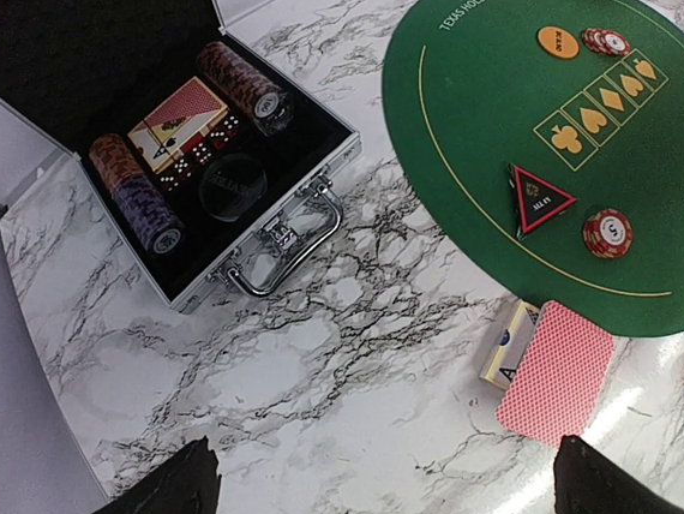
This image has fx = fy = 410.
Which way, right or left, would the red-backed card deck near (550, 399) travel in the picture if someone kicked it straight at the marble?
Left

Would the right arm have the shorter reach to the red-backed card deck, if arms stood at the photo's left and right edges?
Yes

